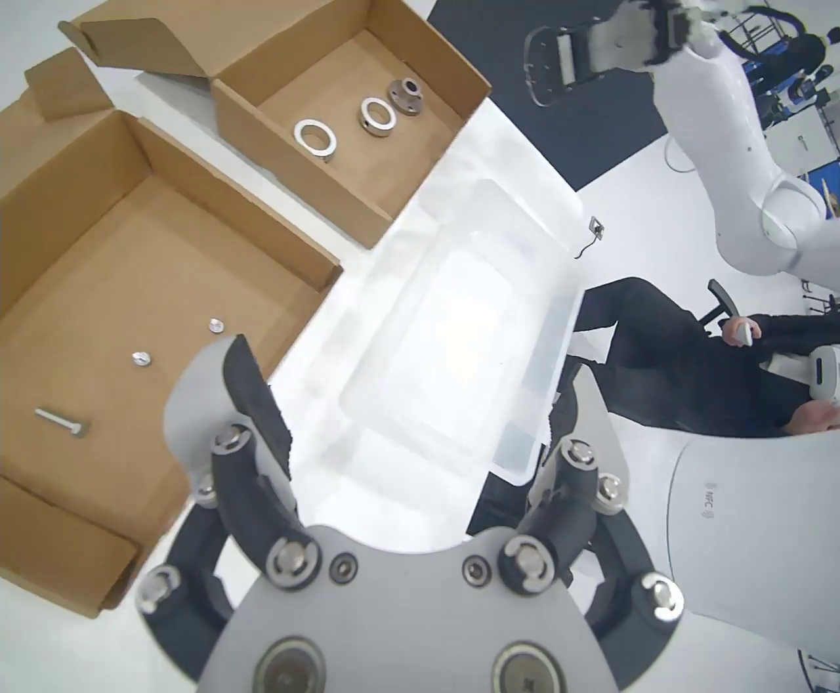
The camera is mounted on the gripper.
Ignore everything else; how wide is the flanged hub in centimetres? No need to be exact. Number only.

5

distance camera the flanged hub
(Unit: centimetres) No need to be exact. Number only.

43

